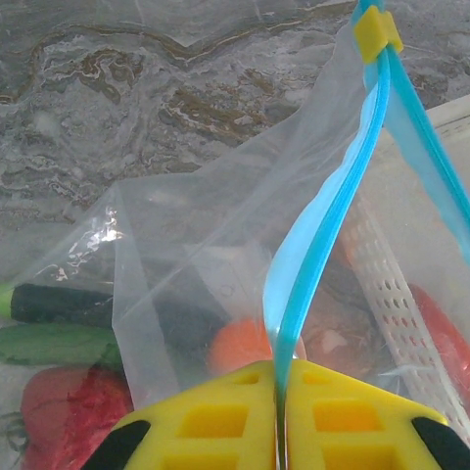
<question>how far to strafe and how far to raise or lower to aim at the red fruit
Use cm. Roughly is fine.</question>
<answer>14 centimetres to the left; 13 centimetres down</answer>
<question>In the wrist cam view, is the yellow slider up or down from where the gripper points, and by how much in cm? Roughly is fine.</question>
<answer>8 centimetres up</answer>
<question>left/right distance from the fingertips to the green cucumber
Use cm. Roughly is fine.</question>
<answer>15 centimetres to the left</answer>
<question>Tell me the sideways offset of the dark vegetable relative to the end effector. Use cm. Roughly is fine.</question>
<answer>15 centimetres to the left</answer>
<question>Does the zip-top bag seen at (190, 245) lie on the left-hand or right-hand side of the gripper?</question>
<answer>left</answer>
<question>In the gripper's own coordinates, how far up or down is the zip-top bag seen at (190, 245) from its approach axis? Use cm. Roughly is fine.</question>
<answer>7 centimetres down</answer>
